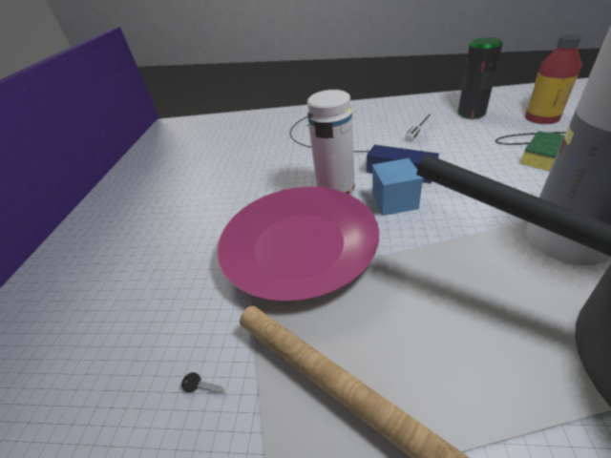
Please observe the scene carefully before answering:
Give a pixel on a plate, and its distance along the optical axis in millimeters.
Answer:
(298,243), 454 millimeters

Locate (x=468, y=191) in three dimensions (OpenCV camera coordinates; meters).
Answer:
(0.145, -0.034, 0.300)

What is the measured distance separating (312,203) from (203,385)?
282 mm

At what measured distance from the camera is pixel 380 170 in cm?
47.5

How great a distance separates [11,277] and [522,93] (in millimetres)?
987

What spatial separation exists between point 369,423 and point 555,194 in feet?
0.99

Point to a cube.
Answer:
[396,186]

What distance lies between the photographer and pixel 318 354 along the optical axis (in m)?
0.31

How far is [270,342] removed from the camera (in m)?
0.33

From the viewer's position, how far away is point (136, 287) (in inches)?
17.30

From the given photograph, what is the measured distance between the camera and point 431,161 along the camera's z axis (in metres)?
0.31

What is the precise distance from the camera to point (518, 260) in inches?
15.45

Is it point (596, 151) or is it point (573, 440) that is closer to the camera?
point (573, 440)

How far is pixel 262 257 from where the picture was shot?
0.44m

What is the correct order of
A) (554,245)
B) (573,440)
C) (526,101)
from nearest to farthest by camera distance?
(573,440) < (554,245) < (526,101)

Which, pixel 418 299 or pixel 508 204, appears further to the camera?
pixel 418 299

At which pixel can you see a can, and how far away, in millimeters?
[479,76], 604 millimeters

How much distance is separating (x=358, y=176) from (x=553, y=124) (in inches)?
14.78

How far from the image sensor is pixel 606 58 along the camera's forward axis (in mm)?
278

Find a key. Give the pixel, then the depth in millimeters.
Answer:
[199,384], 329 millimeters

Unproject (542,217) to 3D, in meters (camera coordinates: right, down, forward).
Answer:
(0.194, -0.010, 0.275)
